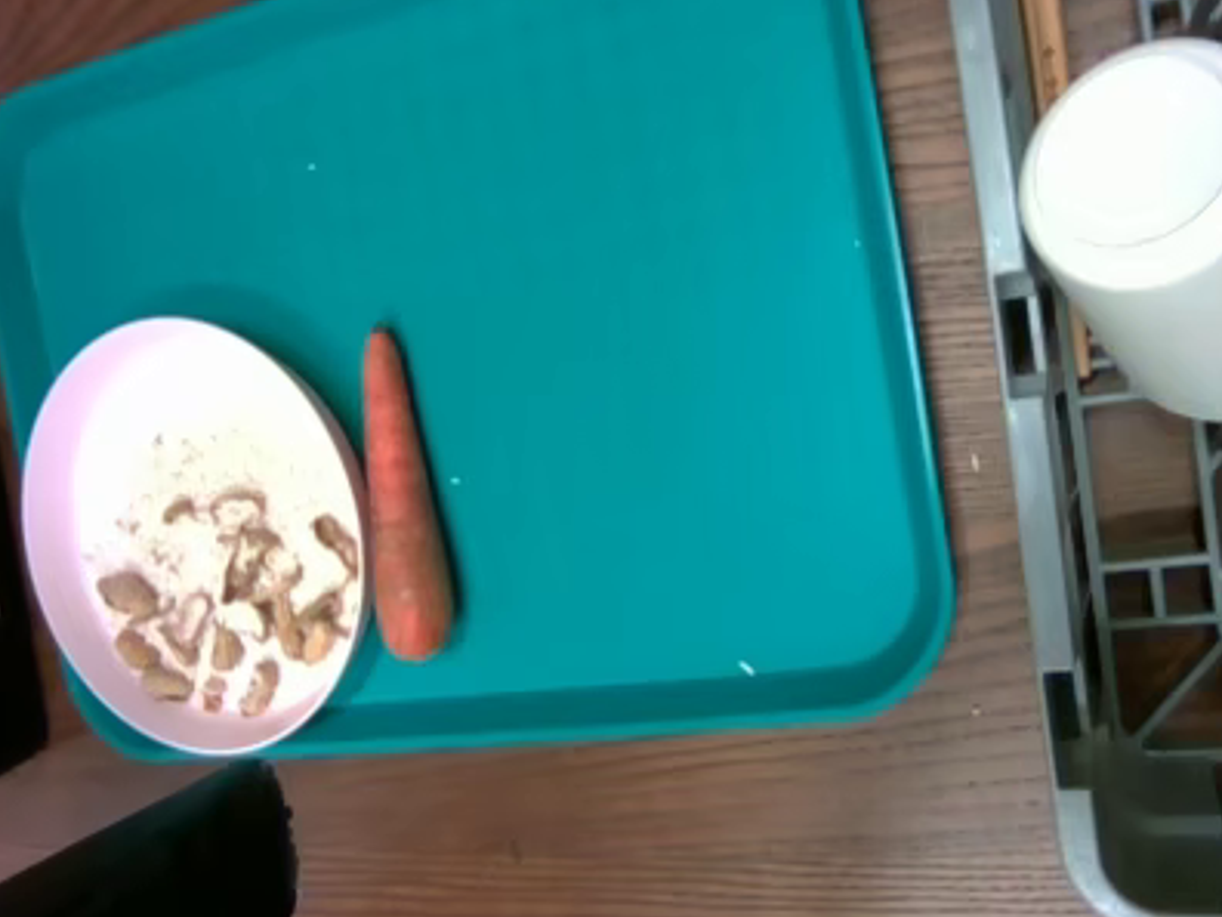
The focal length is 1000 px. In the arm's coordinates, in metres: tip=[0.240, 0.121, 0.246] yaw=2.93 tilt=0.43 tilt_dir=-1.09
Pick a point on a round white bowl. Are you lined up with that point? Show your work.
Round white bowl: pixel (171, 365)
Spot straight below the gripper: (978, 479)
Gap right in the image ≈ -0.334 m
Gap up in the image ≈ 0.037 m
Image right, in the arm's axes = (cos(yaw), sin(yaw)) = (cos(2.93), sin(2.93)) = (-0.978, 0.210)
Image up, in the arm's axes = (-sin(yaw), cos(yaw)) = (-0.210, -0.978)
Move = gap right × image right + gap up × image up = -0.334 × (-0.978, 0.210) + 0.037 × (-0.210, -0.978) = (0.319, -0.106) m
Goal = tip + move = (0.240, 0.121) + (0.319, -0.106) = (0.559, 0.015) m
Distance to move = √(0.319² + (-0.106)²) = 0.336 m
Lined up (within 0.02 m)? 0.336 ≥ 0.02, so no
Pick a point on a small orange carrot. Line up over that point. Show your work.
Small orange carrot: pixel (411, 560)
Spot straight below the gripper: (978, 479)
Gap right in the image ≈ -0.210 m
Gap up in the image ≈ -0.037 m
Image right, in the arm's axes = (cos(yaw), sin(yaw)) = (cos(2.93), sin(2.93)) = (-0.978, 0.210)
Image up, in the arm's axes = (-sin(yaw), cos(yaw)) = (-0.210, -0.978)
Move = gap right × image right + gap up × image up = -0.210 × (-0.978, 0.210) + (-0.037) × (-0.210, -0.978) = (0.213, -0.008) m
Goal = tip + move = (0.240, 0.121) + (0.213, -0.008) = (0.453, 0.113) m
Distance to move = √(0.213² + (-0.008)²) = 0.213 m
Lined up already (within 0.02 m)? 0.213 ≥ 0.02, so no
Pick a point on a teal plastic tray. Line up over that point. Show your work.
Teal plastic tray: pixel (513, 146)
Spot straight below the gripper: (978, 479)
Gap right in the image ≈ -0.175 m
Gap up in the image ≈ 0.120 m
Image right, in the arm's axes = (cos(yaw), sin(yaw)) = (cos(2.93), sin(2.93)) = (-0.978, 0.210)
Image up, in the arm's axes = (-sin(yaw), cos(yaw)) = (-0.210, -0.978)
Move = gap right × image right + gap up × image up = -0.175 × (-0.978, 0.210) + 0.120 × (-0.210, -0.978) = (0.146, -0.154) m
Goal = tip + move = (0.240, 0.121) + (0.146, -0.154) = (0.386, -0.033) m
Distance to move = √(0.146² + (-0.154)²) = 0.212 m
Lined up already (within 0.02 m)? 0.212 ≥ 0.02, so no
